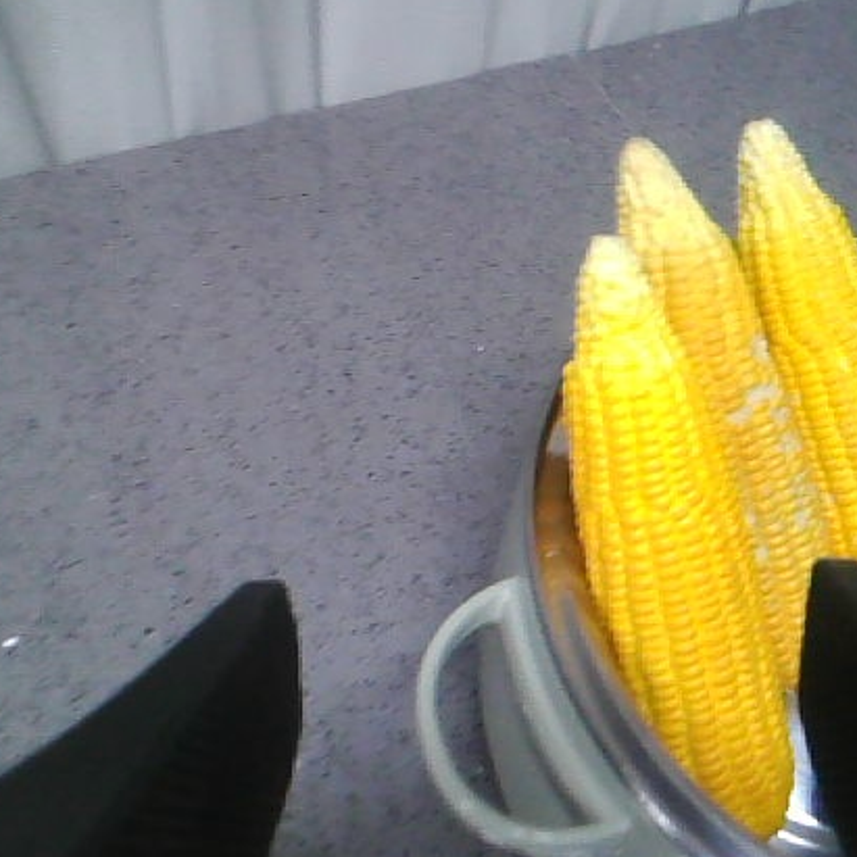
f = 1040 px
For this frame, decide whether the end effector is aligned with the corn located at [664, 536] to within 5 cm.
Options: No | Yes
No
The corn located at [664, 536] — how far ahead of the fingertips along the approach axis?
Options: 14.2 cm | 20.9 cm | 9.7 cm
14.2 cm
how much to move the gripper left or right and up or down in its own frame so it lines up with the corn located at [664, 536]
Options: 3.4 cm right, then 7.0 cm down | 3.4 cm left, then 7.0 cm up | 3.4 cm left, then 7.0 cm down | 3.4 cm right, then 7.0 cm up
3.4 cm right, then 7.0 cm down
